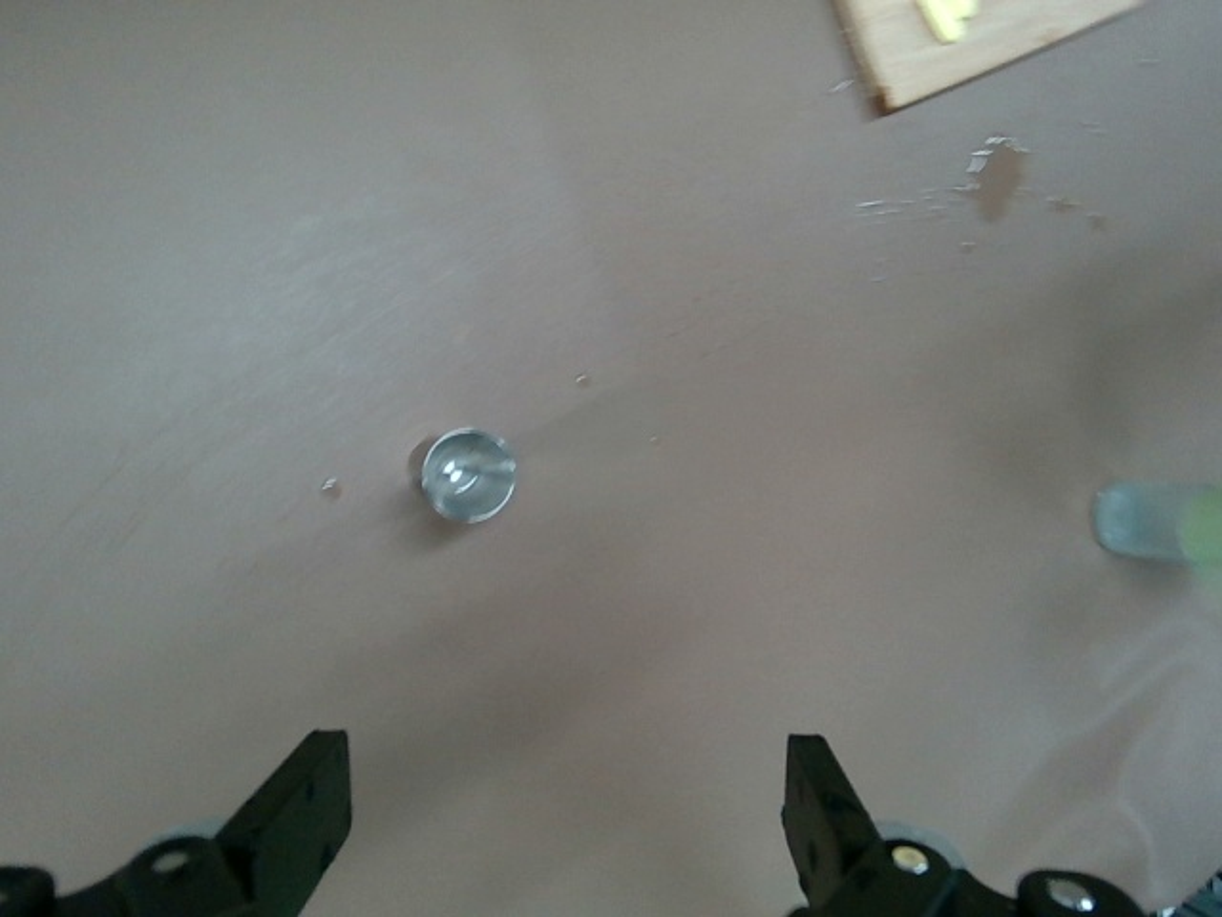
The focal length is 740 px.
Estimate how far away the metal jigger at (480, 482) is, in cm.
38.9
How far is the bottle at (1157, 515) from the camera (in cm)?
69.1
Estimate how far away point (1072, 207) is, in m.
0.695
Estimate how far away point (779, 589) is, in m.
0.594
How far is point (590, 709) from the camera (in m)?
0.539
